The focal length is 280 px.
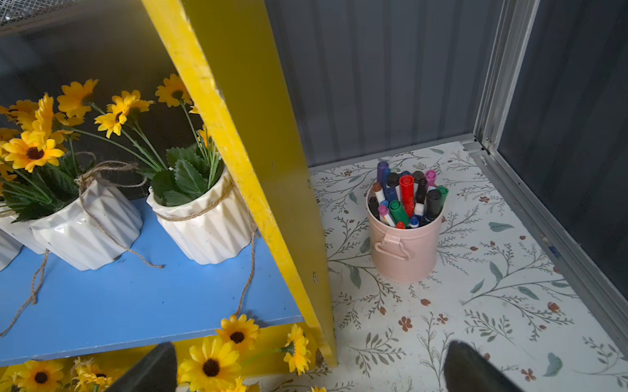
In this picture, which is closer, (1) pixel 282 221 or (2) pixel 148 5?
(2) pixel 148 5

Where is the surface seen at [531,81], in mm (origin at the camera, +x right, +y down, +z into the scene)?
(367, -180, 465)

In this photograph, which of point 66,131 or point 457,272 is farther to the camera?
point 457,272

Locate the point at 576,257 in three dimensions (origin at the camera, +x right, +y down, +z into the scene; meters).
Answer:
(0.368, 0.080, 0.381)

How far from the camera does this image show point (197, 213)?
258 mm

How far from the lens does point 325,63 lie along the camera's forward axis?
504mm

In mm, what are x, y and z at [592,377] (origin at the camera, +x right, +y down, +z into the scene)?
(297, 180, 288)

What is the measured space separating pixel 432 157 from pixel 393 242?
30.6 centimetres

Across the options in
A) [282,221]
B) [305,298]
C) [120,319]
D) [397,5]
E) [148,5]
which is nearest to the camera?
[148,5]

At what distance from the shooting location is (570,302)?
0.338 meters

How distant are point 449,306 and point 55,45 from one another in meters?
0.706

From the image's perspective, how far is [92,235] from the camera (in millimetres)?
315

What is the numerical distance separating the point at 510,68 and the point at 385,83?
0.717ft

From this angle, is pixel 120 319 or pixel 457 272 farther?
pixel 457 272

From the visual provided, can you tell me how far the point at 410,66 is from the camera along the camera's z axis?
1.683ft

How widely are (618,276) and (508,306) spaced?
14.3 cm

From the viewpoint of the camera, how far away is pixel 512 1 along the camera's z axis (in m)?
0.454

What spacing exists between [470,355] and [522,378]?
31.6 cm

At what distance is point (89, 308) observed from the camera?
0.300 meters

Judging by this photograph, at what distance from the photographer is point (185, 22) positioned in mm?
98

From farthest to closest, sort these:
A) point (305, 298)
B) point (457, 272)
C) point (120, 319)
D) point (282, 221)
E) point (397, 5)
point (397, 5)
point (457, 272)
point (120, 319)
point (305, 298)
point (282, 221)

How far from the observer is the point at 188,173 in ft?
0.878

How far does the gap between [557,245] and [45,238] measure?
644mm
